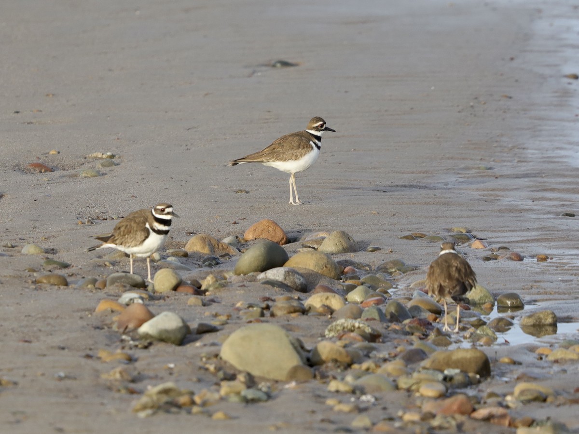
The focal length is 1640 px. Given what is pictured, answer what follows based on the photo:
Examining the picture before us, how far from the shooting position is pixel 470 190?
66.5 ft

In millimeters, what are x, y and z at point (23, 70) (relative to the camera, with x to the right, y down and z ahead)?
(-4834, -2660, 29734)

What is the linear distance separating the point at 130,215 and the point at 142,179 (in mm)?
5414

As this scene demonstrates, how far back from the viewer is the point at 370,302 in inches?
509

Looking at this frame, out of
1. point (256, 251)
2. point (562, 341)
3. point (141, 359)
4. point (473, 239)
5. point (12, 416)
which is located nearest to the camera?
point (12, 416)

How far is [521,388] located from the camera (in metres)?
9.75

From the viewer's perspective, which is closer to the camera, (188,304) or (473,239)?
(188,304)

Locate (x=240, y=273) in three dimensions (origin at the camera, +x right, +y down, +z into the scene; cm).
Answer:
(-42, 49, 1415)

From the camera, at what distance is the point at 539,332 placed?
12.5 m

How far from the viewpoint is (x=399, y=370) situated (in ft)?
33.2

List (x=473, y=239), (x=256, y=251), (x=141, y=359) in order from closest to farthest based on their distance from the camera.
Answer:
(x=141, y=359) → (x=256, y=251) → (x=473, y=239)

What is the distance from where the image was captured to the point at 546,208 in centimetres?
1891

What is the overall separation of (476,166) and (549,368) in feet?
37.0

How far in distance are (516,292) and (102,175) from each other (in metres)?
7.51

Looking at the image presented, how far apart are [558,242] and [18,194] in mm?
5939

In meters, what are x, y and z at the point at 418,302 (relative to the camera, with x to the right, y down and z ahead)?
(1.05, 0.69, 13.31)

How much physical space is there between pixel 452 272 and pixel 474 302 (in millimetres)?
1158

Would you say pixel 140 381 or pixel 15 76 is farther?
pixel 15 76

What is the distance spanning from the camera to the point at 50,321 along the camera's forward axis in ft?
36.3

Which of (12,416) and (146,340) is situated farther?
(146,340)

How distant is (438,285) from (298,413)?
3992 millimetres

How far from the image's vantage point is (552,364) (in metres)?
11.1

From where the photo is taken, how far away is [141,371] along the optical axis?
9719 mm
